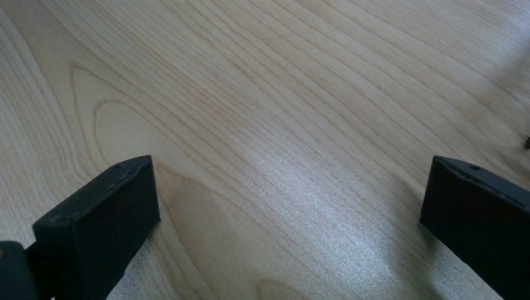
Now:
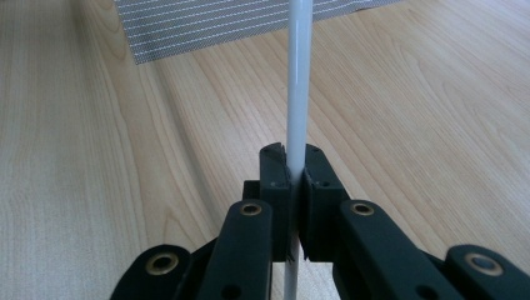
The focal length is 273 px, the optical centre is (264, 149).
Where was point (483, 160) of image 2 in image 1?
out of view
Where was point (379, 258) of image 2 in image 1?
on the gripper
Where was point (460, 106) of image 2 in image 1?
out of view
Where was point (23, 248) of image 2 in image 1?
out of view
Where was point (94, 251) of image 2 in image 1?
out of view
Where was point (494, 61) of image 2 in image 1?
out of view
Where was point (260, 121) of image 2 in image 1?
out of view
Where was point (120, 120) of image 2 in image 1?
out of view
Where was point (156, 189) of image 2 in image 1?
[53, 48]
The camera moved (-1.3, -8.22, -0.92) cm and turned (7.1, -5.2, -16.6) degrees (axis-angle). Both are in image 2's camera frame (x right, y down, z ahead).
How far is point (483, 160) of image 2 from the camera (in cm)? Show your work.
Match in image 1: out of view, so can't triangulate
Depth by eye: about 18.4 cm
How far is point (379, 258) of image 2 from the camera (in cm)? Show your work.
Match in image 1: it moves with the camera, so can't triangulate
Depth by eye: about 5.4 cm
